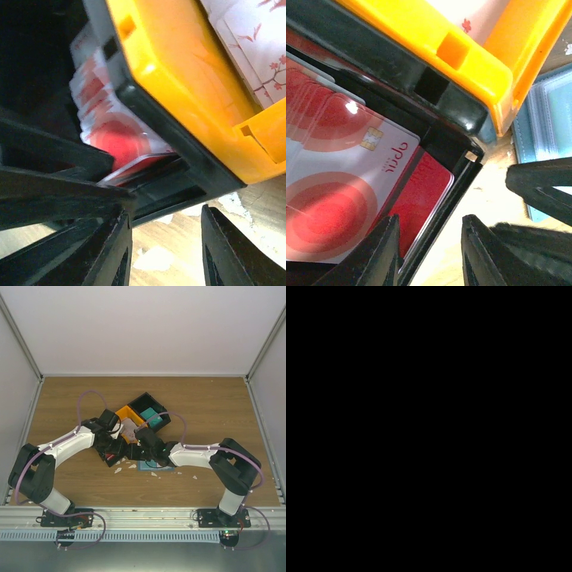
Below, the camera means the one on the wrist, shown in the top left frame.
pointing at the orange bin seen at (183, 101): required horizontal and vertical move
A) 1 cm to the right, 5 cm up B) 1 cm to the right, 5 cm down
A)
Depth estimate for the orange bin seen at (183, 101), please.
A) 7 cm B) 15 cm C) 2 cm D) 4 cm
A)
